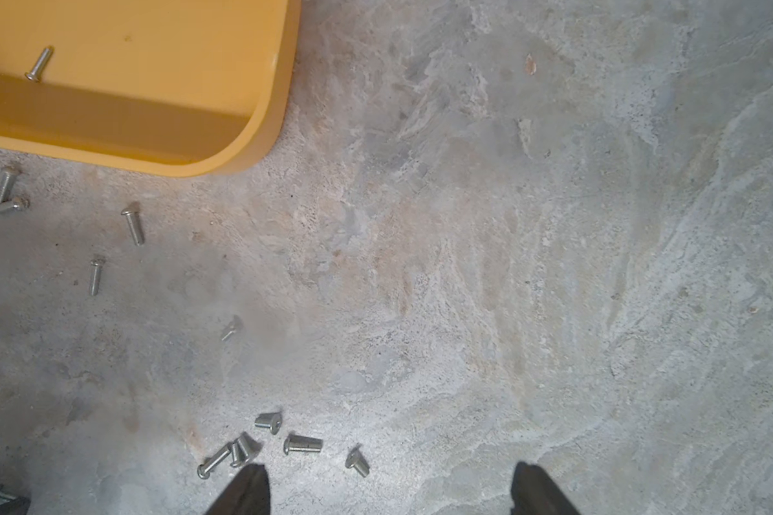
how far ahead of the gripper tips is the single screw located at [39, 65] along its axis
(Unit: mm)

244 mm

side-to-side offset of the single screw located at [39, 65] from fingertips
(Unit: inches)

9.3 in to the left

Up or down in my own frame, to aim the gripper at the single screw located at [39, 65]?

up

